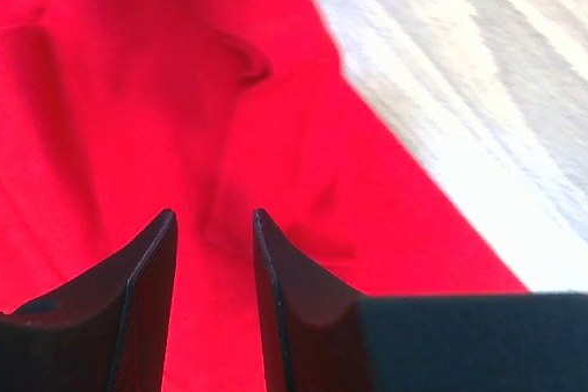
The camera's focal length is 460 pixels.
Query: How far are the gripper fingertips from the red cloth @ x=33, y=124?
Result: 3.7 in.
